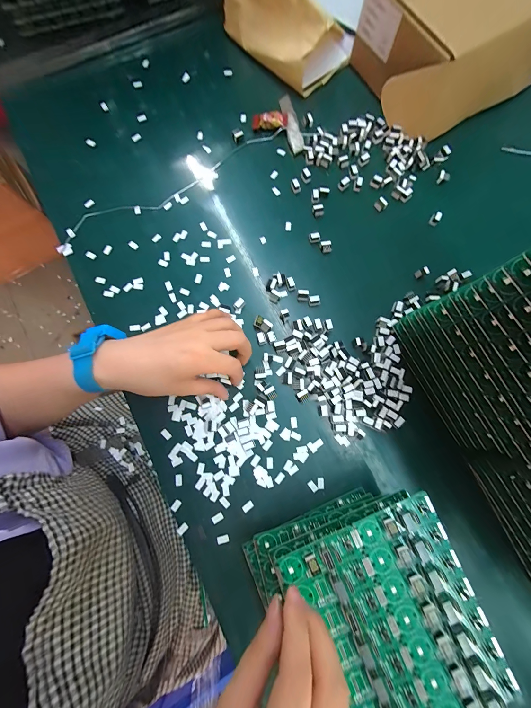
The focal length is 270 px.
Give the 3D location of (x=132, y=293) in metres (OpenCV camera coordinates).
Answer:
(-0.162, -0.074, 0.330)

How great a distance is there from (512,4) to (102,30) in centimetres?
63.8

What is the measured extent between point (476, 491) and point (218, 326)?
1.065 feet

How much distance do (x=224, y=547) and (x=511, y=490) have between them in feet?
0.92

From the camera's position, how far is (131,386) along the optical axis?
0.25m

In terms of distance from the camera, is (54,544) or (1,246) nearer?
(54,544)

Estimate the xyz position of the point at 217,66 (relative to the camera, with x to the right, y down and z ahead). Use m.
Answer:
(-0.071, -0.426, 0.401)

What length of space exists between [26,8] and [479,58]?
1.900 ft

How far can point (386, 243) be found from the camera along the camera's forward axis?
1.217 feet

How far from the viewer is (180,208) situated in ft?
1.16

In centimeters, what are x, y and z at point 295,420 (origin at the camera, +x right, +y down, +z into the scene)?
(3.3, 7.5, 30.3)

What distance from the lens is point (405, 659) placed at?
201 mm

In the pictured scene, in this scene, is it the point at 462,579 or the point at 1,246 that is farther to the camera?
the point at 1,246

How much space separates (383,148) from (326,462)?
41.6cm

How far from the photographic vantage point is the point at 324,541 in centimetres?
21.7

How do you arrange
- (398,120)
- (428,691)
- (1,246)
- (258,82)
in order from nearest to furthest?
(428,691) < (398,120) < (258,82) < (1,246)

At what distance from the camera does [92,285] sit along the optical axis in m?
0.33

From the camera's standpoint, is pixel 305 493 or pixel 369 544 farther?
pixel 305 493

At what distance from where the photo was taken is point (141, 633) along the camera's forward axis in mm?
289

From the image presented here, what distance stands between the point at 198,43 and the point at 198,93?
0.10 meters

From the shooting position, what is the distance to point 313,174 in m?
0.37

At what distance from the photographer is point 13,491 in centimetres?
19.7

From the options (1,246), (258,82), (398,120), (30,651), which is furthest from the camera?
(1,246)
